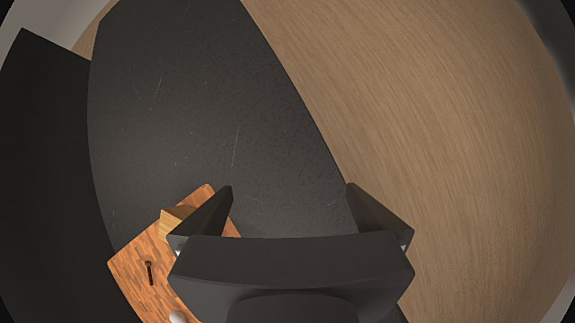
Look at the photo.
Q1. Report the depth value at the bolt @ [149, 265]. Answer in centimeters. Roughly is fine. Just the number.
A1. 27

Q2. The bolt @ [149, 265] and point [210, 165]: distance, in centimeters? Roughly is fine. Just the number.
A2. 24

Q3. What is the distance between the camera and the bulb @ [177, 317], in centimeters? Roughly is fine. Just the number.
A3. 24

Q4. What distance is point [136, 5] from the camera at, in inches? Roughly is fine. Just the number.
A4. 14

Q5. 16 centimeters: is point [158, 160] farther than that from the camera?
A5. Yes.

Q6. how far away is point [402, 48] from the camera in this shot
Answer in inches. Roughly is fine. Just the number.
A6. 40

